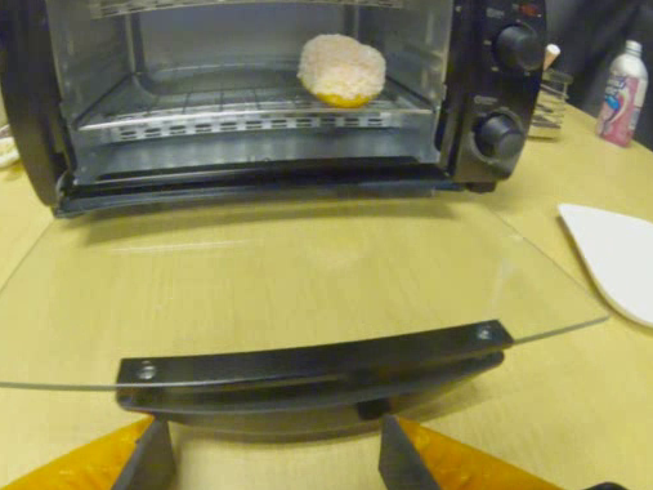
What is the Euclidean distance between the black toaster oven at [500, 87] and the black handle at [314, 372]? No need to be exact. 240 mm
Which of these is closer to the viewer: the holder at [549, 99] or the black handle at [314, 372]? the black handle
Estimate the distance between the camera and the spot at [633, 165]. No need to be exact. 455 mm
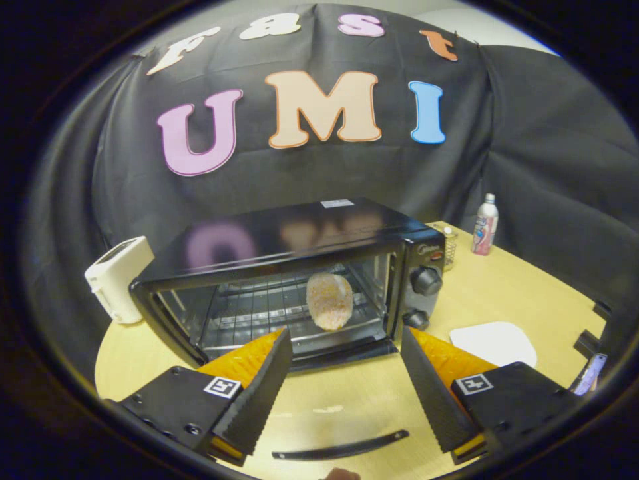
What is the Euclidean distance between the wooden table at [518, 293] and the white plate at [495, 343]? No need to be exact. 193 mm
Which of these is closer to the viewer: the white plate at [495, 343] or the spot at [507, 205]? the white plate at [495, 343]
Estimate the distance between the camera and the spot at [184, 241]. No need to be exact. 248 mm
